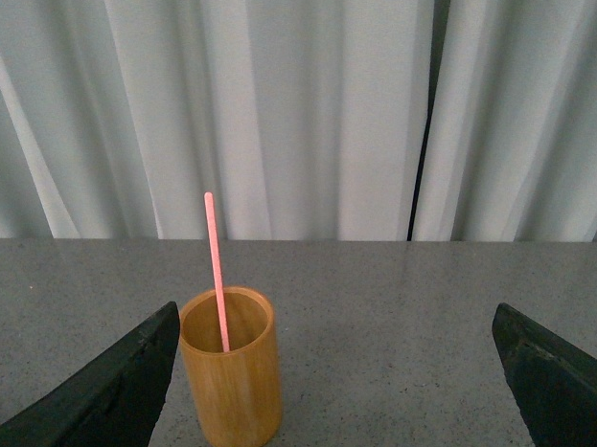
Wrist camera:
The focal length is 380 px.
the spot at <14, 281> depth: 576 millimeters
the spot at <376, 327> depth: 483 millimeters
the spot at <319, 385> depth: 408 millimeters
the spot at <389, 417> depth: 374 millimeters
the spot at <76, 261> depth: 622 millimeters
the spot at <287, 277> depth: 578 millimeters
